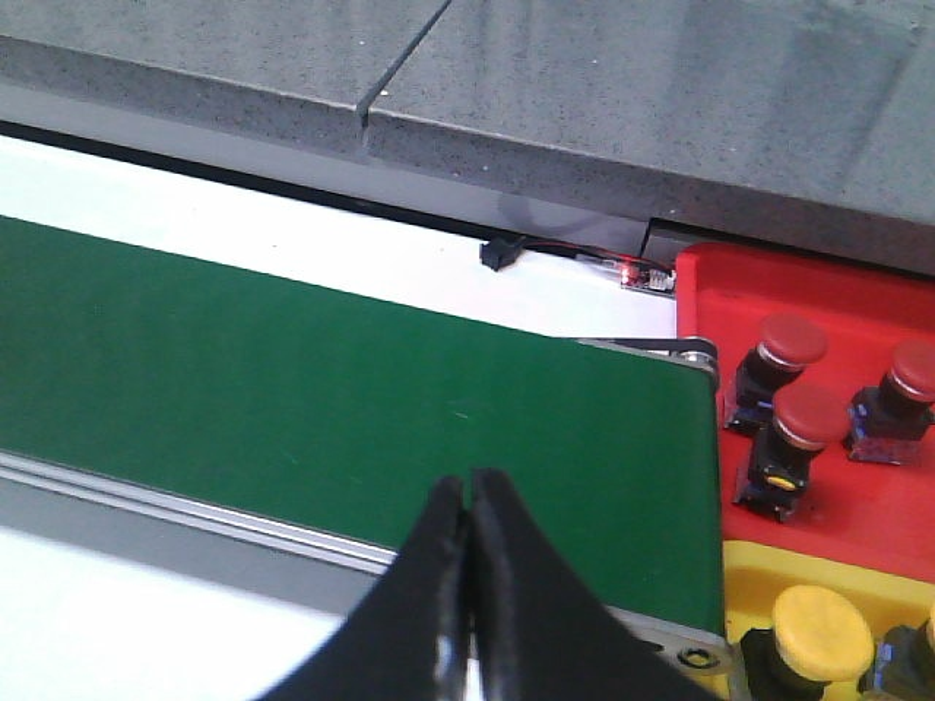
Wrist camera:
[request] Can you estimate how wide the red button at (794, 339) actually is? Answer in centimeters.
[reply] 3.5 centimeters.
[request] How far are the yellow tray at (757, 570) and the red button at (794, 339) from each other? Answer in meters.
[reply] 0.131 meters.
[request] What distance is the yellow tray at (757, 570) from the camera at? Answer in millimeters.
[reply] 354 millimeters.
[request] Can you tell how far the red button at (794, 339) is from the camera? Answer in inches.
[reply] 16.0 inches.
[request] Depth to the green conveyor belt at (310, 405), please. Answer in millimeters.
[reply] 353 millimeters.
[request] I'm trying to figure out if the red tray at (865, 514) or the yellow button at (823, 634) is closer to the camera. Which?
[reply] The yellow button.
